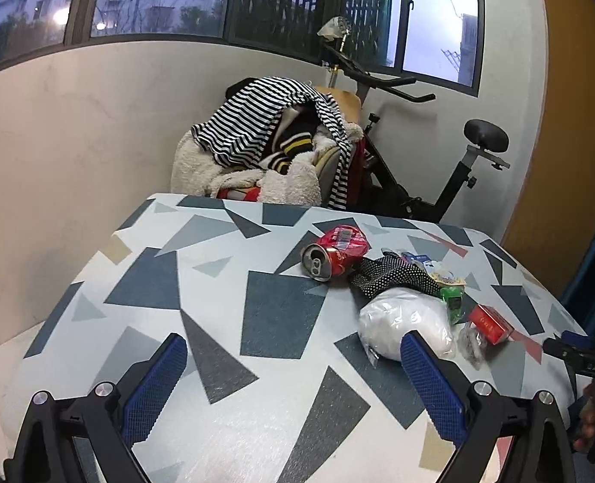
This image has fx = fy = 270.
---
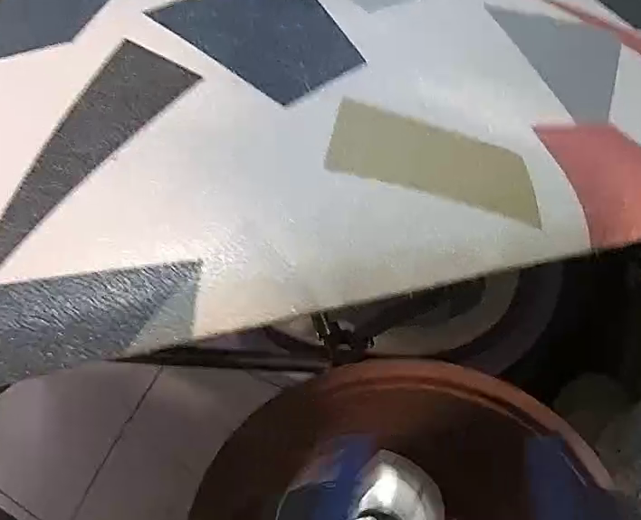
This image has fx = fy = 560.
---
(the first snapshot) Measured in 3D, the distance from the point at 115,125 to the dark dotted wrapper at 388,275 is 38.3 in.
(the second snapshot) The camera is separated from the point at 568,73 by 11.3 in.
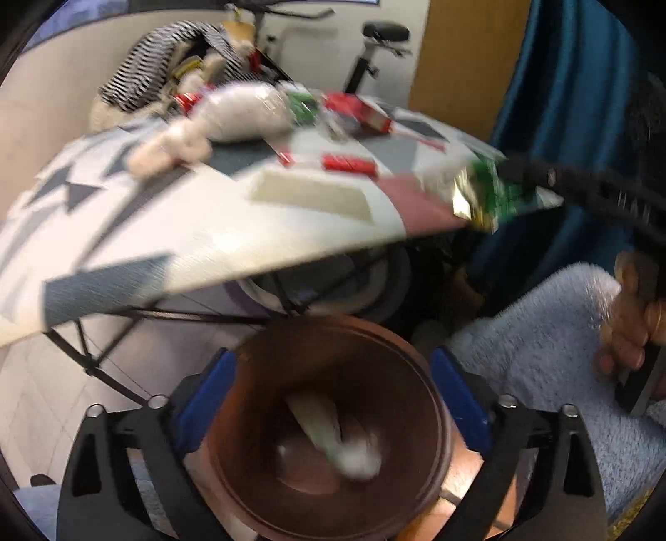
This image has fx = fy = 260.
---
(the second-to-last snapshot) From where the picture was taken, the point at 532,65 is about 11.3 in away.
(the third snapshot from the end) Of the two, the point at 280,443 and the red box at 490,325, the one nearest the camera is the point at 280,443.
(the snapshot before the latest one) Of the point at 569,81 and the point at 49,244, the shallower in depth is the point at 49,244.
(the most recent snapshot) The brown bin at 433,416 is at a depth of 9.7 in.
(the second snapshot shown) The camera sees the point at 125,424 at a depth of 25.0 in.
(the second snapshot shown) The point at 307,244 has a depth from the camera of 7.3 in.
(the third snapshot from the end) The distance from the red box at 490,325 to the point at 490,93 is 49.6 in.
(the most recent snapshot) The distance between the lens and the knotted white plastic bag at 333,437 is 13.5 in.
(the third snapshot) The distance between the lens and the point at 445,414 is 9.0 in.
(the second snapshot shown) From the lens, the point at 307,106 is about 9.1 in away.
